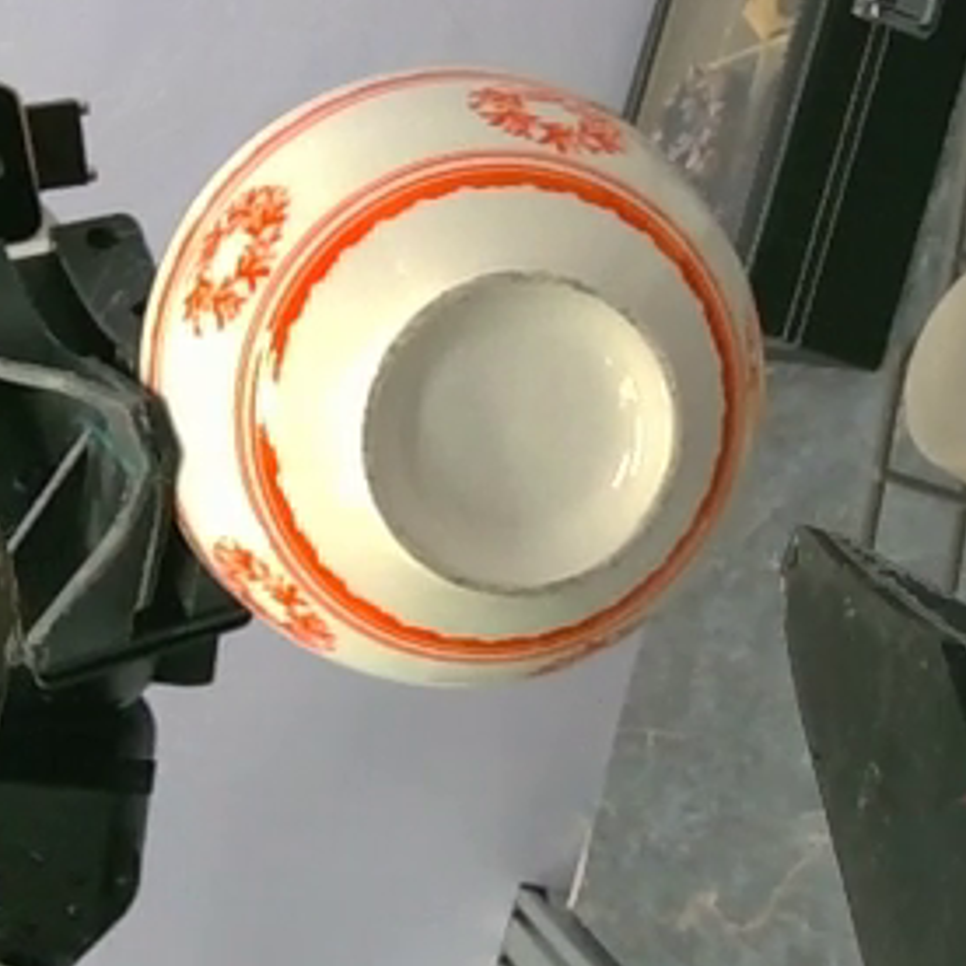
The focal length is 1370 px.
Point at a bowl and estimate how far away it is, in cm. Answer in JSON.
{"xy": [460, 351], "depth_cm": 19.9}
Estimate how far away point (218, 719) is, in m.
0.821
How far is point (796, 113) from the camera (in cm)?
63.3
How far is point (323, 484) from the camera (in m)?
0.206
